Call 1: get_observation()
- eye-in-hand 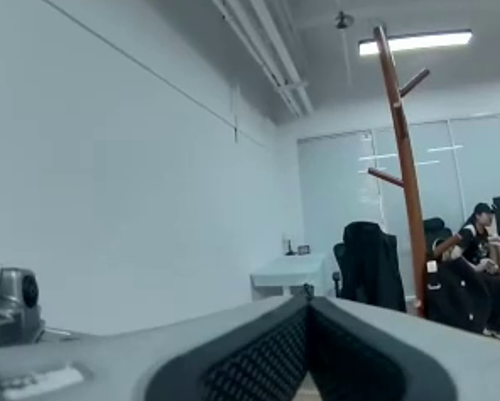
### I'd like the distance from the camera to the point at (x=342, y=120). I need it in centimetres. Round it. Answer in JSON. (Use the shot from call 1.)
{"result_cm": 325}

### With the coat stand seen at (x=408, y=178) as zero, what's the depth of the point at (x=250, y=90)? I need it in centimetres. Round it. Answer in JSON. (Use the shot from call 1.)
{"result_cm": 232}

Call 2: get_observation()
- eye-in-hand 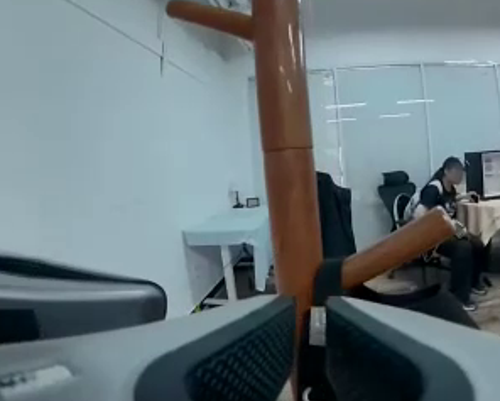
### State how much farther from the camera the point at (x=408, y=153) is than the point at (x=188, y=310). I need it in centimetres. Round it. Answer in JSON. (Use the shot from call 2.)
{"result_cm": 47}

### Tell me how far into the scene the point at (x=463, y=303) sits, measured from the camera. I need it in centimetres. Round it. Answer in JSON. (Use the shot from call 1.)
{"result_cm": 37}

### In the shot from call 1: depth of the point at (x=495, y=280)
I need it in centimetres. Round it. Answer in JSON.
{"result_cm": 156}

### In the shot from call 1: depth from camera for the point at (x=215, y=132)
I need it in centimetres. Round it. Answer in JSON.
{"result_cm": 208}

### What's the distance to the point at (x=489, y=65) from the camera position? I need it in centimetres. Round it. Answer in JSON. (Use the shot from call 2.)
{"result_cm": 204}

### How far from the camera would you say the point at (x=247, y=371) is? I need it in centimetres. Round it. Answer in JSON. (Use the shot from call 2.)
{"result_cm": 10}

